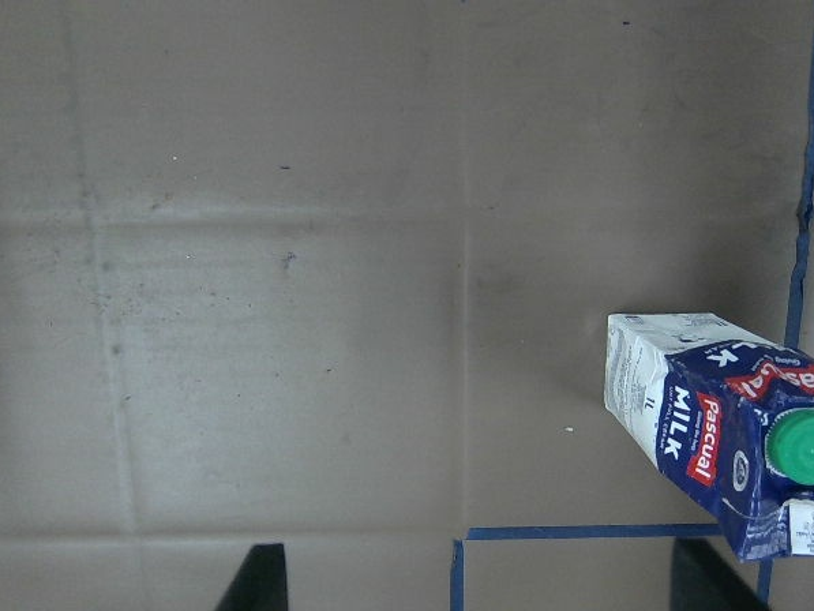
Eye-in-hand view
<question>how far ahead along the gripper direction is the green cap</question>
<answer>10.3 centimeters</answer>
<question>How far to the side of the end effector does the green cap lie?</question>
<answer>right 14.5 centimeters</answer>
